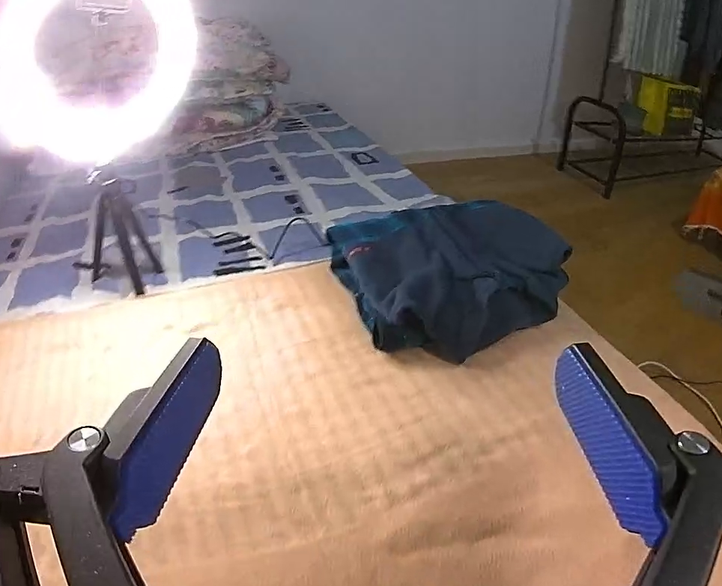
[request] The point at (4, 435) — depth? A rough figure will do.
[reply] 392 mm
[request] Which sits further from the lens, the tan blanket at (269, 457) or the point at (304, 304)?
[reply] The point at (304, 304)
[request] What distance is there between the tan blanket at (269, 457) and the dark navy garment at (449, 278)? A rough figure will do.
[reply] 308 mm
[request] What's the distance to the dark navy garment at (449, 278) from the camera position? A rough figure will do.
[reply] 581 mm
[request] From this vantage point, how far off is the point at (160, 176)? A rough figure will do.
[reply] 1001 mm
